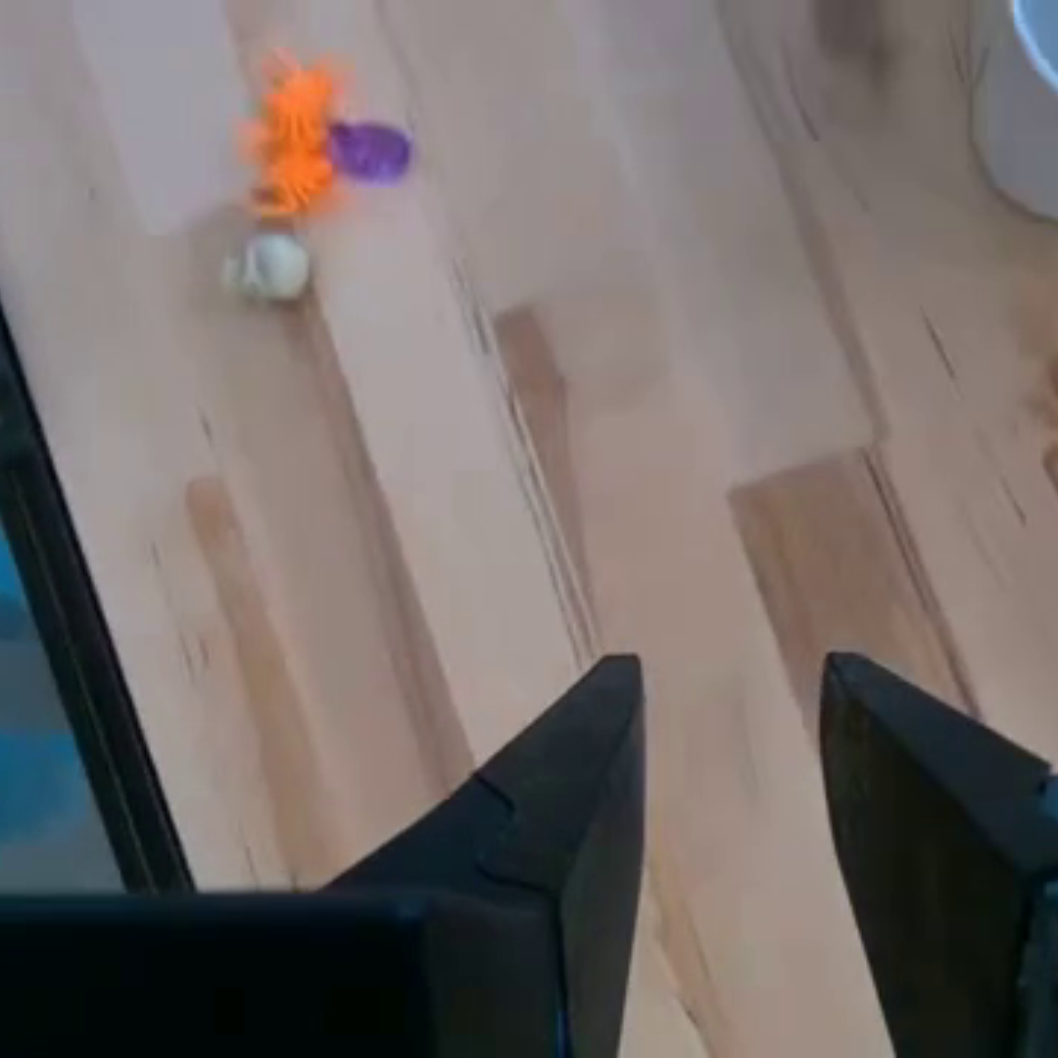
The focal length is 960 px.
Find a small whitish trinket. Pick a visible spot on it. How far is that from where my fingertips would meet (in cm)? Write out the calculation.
Where the fingertips would meet: pixel (749, 694), depth ≈ 10.9 cm
Small whitish trinket: pixel (268, 268), depth ≈ 24.9 cm
Forward = object depth - fingertip depth = 24.9 - 10.9 = 14.0 cm
Right of the fingertips ≈ -11.2 cm
Down from the fingertips ≈ -8.7 cm
Distance = √(forward² + right² + down²) = √(14.0² + (-11.2)² + (-8.7)²) = 19.9 cm
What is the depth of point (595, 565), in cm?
25.1
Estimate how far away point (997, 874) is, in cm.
6.4
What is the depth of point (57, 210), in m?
0.271
